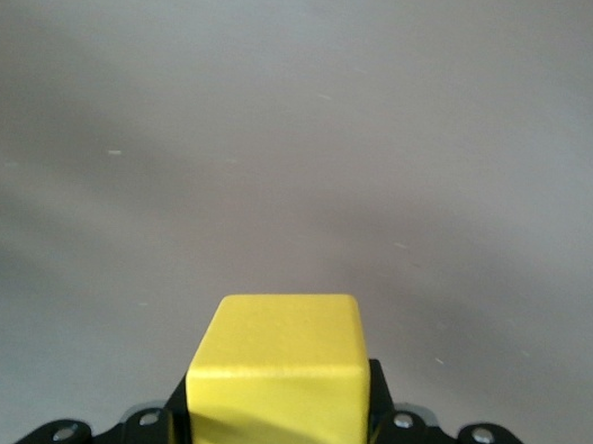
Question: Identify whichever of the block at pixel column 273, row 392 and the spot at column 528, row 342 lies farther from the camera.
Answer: The spot at column 528, row 342.

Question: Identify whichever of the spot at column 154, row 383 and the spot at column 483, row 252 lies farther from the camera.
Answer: The spot at column 154, row 383.

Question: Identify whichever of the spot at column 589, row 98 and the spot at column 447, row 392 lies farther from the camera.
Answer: The spot at column 447, row 392.

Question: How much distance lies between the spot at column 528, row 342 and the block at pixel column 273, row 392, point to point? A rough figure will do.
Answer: Around 35 centimetres.

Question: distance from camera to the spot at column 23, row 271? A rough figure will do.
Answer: Around 44 centimetres.

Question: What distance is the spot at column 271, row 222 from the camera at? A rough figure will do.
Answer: Around 39 centimetres.

